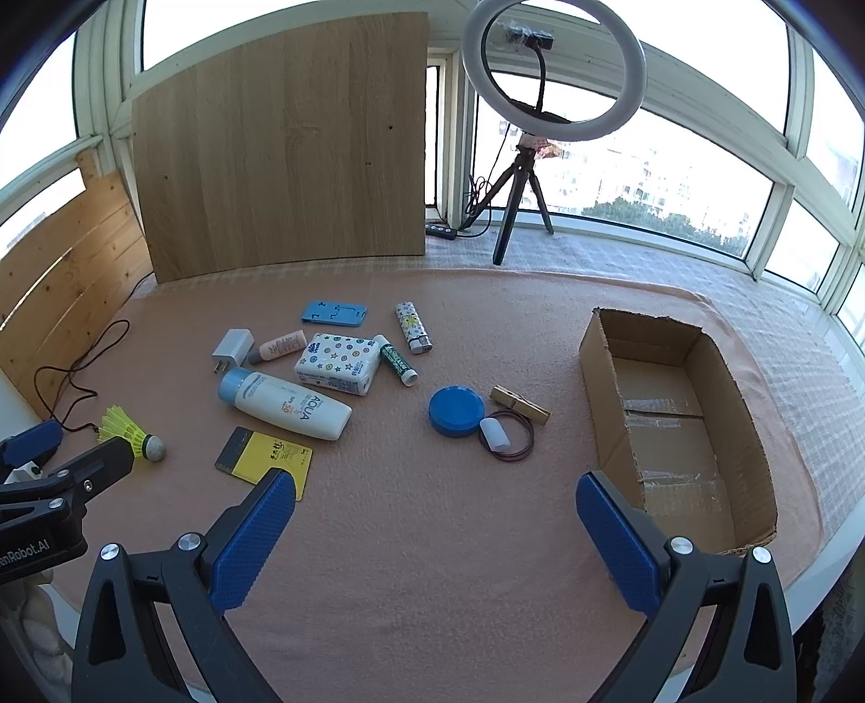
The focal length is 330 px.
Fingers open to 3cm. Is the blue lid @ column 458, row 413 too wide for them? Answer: yes
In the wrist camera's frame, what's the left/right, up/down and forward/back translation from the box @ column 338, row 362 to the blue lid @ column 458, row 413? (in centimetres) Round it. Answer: 11 right, then 5 down, then 2 back
